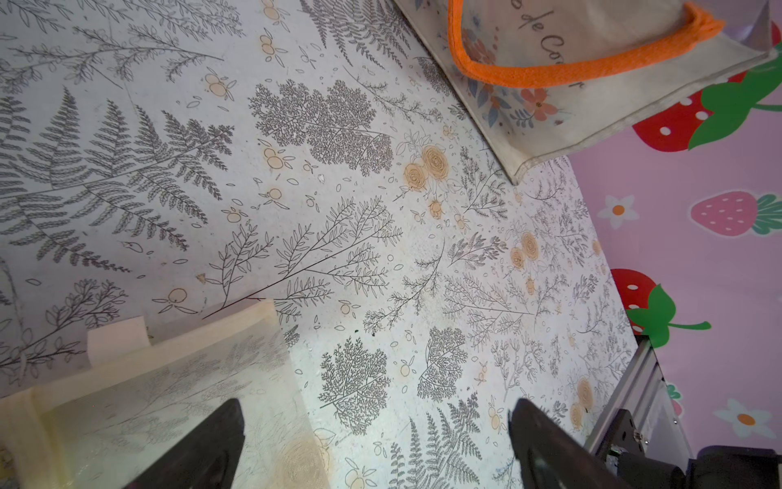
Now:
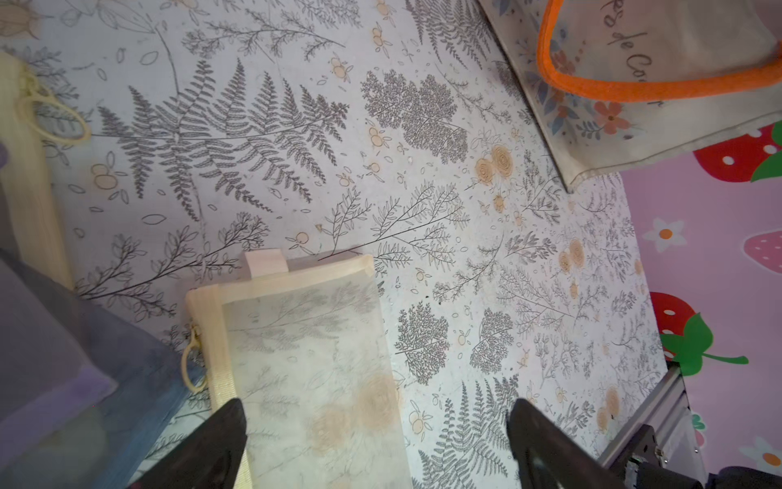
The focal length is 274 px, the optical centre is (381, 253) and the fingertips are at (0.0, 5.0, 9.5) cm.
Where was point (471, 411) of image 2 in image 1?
[423, 449]
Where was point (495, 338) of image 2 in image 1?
[445, 358]
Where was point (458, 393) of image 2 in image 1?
[406, 433]
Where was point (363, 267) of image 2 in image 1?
[262, 317]
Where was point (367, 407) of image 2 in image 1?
[287, 482]
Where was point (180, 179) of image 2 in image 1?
out of view
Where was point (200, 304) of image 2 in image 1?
[4, 422]
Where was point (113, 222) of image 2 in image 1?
out of view
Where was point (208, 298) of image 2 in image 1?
[16, 411]
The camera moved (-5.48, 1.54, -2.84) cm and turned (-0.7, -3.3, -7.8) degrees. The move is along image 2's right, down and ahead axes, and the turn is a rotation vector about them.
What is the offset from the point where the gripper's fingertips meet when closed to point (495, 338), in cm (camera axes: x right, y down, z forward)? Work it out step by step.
Same point in image 1: (445, 358)
Lens distortion: small
Without the rotation = (445, 358) rotated by (0.7, 3.3, 7.8) degrees = (447, 364)
Shift in x = 447 - 495 = -48 px
Pixels from centre = 447 - 381 = 66 px
Depth = (focal length · move right - pixels from centre · move ahead) / shift = (274 · (-5.48) - 66 · (-2.84)) / (-48) = (-1501.52 - (-187.44)) / (-48) = -1314.08 / (-48) = 27.4 cm
Right of the camera ≈ 11.3 cm
Down from the camera ≈ 7.9 cm
Offset = (right, down, depth) - fingertips = (11.3, 7.9, 27.4) - (0.0, 5.0, 9.5) = (11.3, 2.9, 17.9) cm
Is that point where the fingertips would close? no
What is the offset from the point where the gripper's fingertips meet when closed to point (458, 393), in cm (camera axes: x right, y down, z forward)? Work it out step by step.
Same point in image 1: (406, 433)
Lens distortion: small
Without the rotation = (406, 433) rotated by (0.7, 3.3, 7.8) degrees = (397, 432)
Shift in x = 397 - 458 = -61 px
Pixels from centre = 397 - 381 = 16 px
Depth = (focal length · move right - pixels from centre · move ahead) / shift = (274 · (-5.48) - 16 · (-2.84)) / (-61) = (-1501.52 - (-45.44)) / (-61) = -1456.08 / (-61) = 23.9 cm
Right of the camera ≈ 6.7 cm
Down from the camera ≈ 11.4 cm
Offset = (right, down, depth) - fingertips = (6.7, 11.4, 23.9) - (0.0, 5.0, 9.5) = (6.7, 6.4, 14.4) cm
Is that point where the fingertips would close? no
